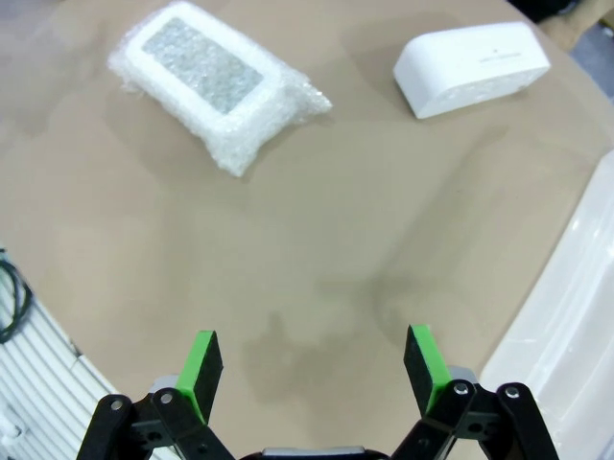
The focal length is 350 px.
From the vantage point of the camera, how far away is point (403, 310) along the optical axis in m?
0.27

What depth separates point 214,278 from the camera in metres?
0.28

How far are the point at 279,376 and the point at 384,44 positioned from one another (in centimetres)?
31.2

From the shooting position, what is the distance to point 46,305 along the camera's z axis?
271 millimetres

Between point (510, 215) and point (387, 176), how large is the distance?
122 millimetres

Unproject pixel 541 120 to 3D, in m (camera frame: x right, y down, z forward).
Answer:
(0.240, -0.120, 0.288)

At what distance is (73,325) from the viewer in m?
0.27

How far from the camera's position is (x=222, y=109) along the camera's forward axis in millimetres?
227

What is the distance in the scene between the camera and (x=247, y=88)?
0.23 m

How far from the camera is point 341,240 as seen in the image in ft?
0.91

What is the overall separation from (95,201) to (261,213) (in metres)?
0.16

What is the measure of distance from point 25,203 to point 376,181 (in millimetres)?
349

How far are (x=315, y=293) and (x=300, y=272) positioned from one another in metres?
0.02

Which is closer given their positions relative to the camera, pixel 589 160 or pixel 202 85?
pixel 202 85

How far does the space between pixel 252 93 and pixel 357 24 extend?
15.2cm

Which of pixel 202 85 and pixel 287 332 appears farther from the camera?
pixel 287 332

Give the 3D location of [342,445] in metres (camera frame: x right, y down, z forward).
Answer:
(0.030, 0.180, 0.264)

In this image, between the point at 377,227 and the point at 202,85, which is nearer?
the point at 202,85

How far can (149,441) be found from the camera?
0.09 metres

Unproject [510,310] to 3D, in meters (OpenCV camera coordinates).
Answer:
(0.183, 0.065, 0.273)

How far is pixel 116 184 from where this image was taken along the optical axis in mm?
280
